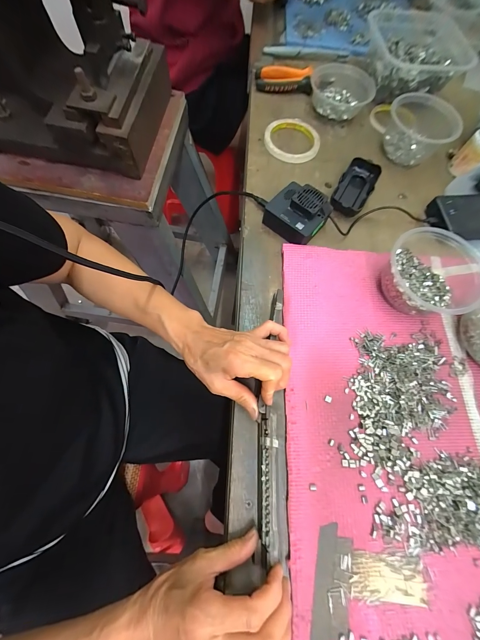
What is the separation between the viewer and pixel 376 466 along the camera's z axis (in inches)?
11.35

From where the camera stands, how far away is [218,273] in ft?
3.199

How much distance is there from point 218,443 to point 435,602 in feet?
1.020

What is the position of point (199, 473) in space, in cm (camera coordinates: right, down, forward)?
(-13.7, 52.1, 89.1)

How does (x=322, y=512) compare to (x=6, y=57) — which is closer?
(x=322, y=512)

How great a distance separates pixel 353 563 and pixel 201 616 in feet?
0.506

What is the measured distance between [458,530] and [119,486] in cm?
50.6

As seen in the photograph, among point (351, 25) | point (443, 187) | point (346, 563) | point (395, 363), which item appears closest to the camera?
point (346, 563)

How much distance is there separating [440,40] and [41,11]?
72.1cm

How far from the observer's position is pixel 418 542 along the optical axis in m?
0.268

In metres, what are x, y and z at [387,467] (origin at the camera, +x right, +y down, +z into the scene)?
(0.162, 0.162, 0.288)

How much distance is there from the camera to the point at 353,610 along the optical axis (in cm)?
24.7

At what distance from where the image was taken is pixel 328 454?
0.293m

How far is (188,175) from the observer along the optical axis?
67.0 centimetres

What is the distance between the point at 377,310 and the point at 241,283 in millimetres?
190

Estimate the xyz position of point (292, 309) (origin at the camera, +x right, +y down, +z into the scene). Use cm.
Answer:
(7.0, -1.4, 35.2)

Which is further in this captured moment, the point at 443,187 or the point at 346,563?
the point at 443,187

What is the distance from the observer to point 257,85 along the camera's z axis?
1.615 feet

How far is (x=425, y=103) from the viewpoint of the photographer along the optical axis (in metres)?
0.449

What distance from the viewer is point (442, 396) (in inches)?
12.64

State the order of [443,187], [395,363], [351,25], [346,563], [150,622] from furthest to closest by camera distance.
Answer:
[351,25], [443,187], [395,363], [346,563], [150,622]

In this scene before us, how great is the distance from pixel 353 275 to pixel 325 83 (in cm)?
40.5

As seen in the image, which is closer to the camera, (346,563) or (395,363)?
(346,563)
